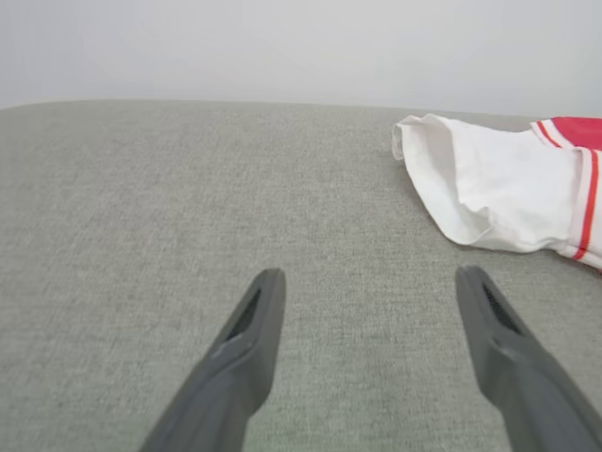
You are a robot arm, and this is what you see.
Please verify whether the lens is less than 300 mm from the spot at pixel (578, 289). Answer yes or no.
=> yes
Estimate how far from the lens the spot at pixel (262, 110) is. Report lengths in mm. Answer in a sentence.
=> It's 347 mm away.
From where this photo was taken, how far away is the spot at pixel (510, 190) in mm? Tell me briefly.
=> Estimated at 202 mm.
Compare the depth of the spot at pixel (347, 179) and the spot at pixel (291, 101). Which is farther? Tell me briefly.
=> Looks like the spot at pixel (291, 101).
